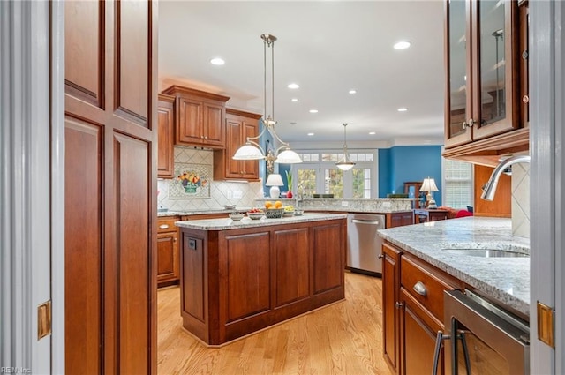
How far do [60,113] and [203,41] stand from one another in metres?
2.86

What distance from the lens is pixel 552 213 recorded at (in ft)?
1.84

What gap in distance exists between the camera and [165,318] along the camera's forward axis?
121 inches

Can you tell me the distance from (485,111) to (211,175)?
4.26 meters

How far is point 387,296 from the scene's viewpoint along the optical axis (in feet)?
6.53

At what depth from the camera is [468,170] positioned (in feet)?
29.4

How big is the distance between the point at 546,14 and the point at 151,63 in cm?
126

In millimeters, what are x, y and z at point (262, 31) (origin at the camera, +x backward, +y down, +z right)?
(-2998, -1435, -182)

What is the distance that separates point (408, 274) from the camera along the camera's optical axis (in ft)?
5.24

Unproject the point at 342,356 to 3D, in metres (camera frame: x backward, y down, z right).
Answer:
(-2.35, 1.22, 0.44)

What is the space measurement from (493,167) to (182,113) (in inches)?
142

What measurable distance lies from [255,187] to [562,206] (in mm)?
5287

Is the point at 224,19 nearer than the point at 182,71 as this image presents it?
Yes

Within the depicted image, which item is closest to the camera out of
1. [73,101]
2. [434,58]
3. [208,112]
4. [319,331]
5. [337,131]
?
[73,101]

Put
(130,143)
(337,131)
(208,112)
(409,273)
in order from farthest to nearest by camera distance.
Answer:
(337,131)
(208,112)
(409,273)
(130,143)

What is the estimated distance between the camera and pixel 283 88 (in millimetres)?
4754

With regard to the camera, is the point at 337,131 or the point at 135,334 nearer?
the point at 135,334

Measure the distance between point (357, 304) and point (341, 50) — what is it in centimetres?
269

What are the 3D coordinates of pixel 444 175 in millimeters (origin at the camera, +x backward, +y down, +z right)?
(-9242, -350, 4586)

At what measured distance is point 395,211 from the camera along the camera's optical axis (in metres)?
4.46

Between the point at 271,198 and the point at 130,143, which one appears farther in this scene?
the point at 271,198

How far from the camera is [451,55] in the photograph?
1.76 meters

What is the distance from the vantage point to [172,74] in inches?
164
